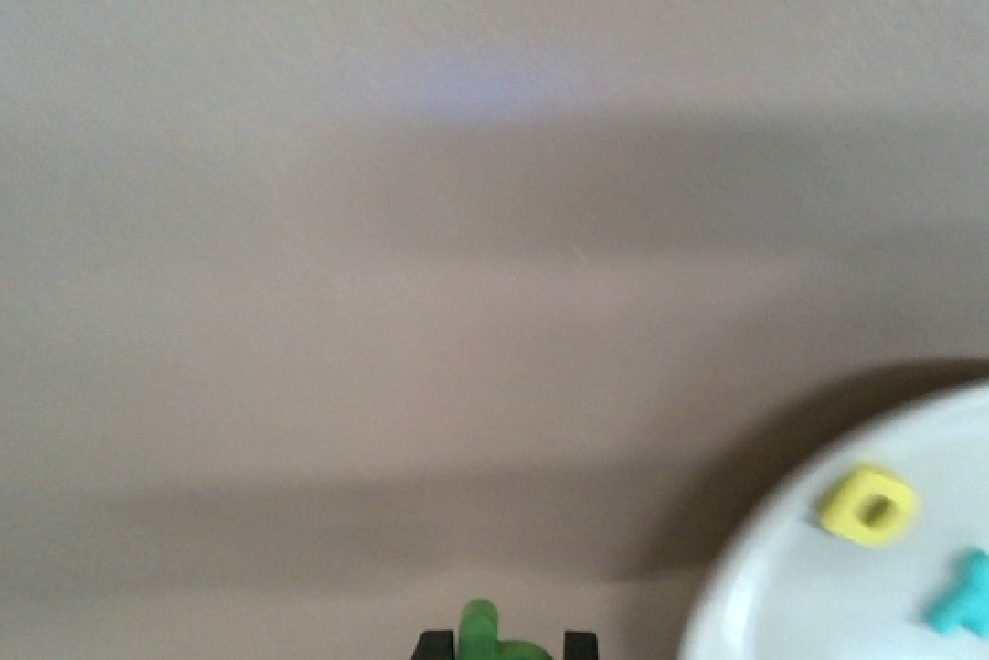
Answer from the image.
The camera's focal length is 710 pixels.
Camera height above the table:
186 mm
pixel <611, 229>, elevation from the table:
0 mm
